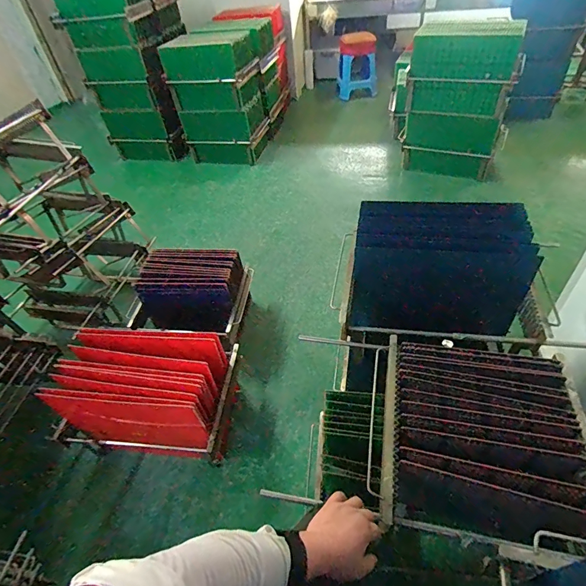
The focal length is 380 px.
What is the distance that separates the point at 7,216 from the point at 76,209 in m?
0.728

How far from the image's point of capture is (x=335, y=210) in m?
2.604

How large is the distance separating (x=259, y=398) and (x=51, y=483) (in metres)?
0.804

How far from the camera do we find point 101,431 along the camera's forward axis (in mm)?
1396

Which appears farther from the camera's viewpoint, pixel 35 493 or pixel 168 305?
pixel 168 305

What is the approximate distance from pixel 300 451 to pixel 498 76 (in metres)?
2.378

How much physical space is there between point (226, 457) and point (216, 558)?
1.104 meters

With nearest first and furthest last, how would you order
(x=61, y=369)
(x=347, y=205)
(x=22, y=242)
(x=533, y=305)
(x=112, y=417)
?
(x=533, y=305) < (x=61, y=369) < (x=112, y=417) < (x=22, y=242) < (x=347, y=205)

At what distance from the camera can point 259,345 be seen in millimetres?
1818

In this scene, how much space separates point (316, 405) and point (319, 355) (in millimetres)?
230

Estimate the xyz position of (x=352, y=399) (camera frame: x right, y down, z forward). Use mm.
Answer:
(176, 314, 1111)

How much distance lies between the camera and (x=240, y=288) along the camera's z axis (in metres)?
1.694

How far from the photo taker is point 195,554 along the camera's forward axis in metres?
0.391

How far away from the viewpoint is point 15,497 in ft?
4.301

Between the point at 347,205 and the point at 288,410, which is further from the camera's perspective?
the point at 347,205

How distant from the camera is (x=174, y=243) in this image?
2.589 metres

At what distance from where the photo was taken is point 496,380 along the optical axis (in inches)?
32.79

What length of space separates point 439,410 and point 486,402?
103mm

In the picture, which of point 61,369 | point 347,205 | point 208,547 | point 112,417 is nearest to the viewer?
point 208,547

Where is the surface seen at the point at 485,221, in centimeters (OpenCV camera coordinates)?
(54.6, -20.3, 106.7)

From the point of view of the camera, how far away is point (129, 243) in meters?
2.238

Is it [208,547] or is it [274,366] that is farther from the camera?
[274,366]

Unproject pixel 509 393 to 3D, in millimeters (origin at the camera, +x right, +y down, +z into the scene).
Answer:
(468, 216, 809)
